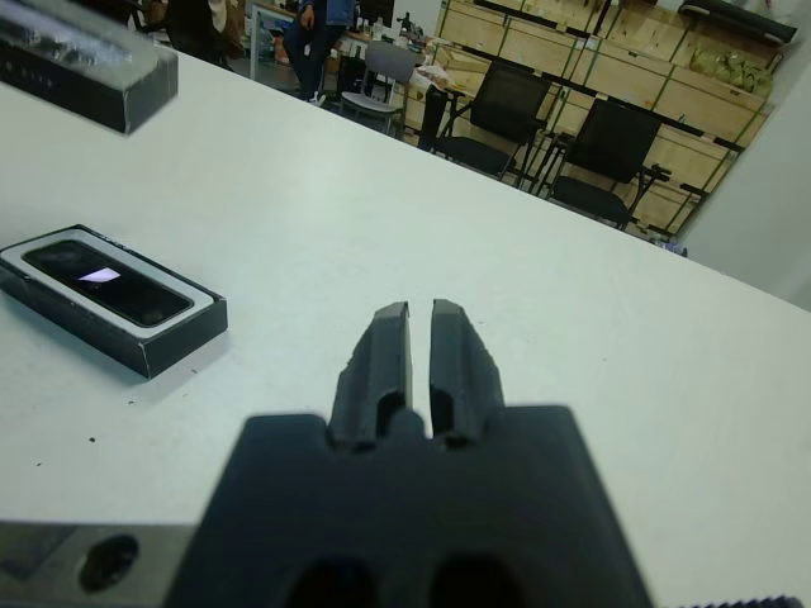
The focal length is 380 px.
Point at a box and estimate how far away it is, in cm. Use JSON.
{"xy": [133, 309], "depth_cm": 17.8}
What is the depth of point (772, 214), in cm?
267.2
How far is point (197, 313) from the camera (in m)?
0.187
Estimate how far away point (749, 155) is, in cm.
281.1
